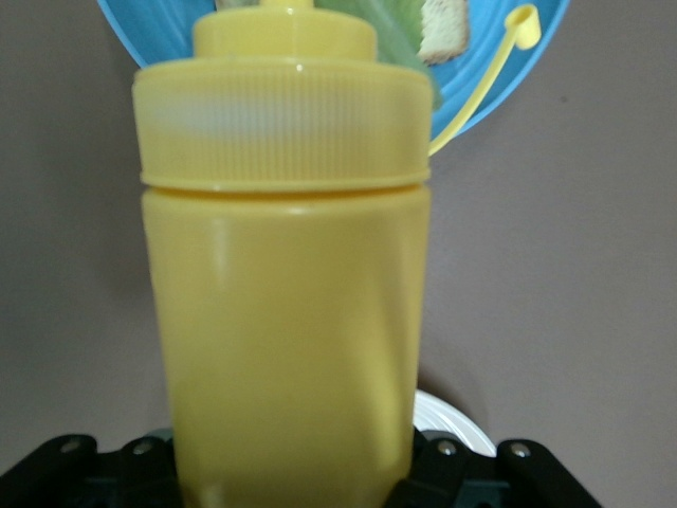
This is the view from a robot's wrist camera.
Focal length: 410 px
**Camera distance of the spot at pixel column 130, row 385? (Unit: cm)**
21.4 cm

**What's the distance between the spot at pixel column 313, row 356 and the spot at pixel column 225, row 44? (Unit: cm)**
5.3 cm

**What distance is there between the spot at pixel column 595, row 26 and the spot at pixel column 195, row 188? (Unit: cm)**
22.4 cm

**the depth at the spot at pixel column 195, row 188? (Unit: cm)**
6.6 cm

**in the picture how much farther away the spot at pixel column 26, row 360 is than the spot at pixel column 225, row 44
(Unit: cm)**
14.0 cm

